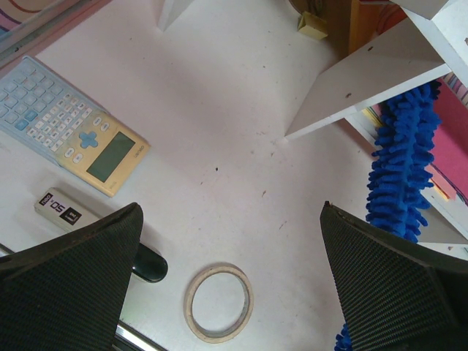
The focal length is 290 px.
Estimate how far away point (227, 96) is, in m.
0.428
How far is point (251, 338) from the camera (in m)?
0.382
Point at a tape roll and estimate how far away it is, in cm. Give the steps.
Location: (210, 336)
Edges: (191, 330), (246, 275)
Apparent size = √((246 - 191)² + (330 - 275)²) = 78 px
Actual size ≈ 9.5 cm
Distance = focal length · actual size / apparent size = 290 · 9.5 / 78 = 35.3 cm
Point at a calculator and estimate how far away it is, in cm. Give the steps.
Location: (46, 113)
Edges: (44, 156), (86, 97)
Apparent size = √((86 - 44)² + (156 - 97)²) = 72 px
Actual size ≈ 8.0 cm
Distance = focal length · actual size / apparent size = 290 · 8.0 / 72 = 32.2 cm
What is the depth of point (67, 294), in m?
0.083
